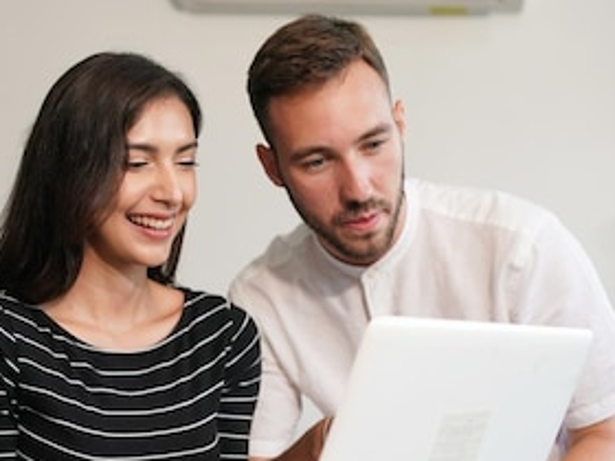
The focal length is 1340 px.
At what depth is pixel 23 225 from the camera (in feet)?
4.69

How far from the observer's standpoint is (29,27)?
12.7ft

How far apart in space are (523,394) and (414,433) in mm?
163

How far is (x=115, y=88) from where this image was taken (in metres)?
1.41

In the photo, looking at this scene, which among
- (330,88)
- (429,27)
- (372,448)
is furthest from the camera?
(429,27)

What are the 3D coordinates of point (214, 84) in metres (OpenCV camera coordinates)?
(-0.27, -0.41, 3.80)

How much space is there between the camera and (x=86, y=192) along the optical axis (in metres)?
1.39

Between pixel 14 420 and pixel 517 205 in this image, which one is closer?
pixel 14 420

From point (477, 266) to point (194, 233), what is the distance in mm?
2032

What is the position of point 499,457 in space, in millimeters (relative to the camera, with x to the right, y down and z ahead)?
(188, 223, 1326)

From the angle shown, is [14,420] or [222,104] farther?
[222,104]

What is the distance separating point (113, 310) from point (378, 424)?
403 millimetres

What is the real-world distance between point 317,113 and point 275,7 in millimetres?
2088

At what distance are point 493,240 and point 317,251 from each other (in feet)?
0.81

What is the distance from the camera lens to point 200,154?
3794 millimetres

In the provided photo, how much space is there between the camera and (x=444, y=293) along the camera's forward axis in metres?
1.87

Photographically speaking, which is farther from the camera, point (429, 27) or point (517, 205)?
point (429, 27)

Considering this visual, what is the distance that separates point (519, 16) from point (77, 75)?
2478 millimetres

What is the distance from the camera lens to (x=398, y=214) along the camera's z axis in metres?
1.83

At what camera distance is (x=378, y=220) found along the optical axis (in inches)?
69.4

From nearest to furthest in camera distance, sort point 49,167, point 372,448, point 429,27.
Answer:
point 372,448, point 49,167, point 429,27

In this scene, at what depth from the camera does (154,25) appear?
3828 millimetres

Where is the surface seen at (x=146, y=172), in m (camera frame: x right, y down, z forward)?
(-0.17, -0.06, 1.42)
